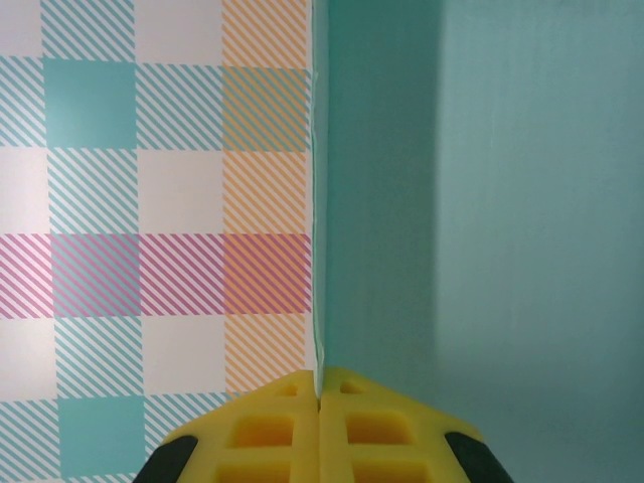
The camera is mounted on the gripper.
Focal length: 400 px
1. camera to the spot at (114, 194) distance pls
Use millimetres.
I'd estimate 409 millimetres.
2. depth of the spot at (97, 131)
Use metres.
It's 0.402 metres away.
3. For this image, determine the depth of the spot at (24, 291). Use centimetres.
40.7 centimetres, roughly.
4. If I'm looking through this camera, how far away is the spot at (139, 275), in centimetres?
Maybe 41.7 centimetres.
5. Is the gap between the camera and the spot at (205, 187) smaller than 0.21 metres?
no
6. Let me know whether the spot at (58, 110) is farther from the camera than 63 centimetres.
no
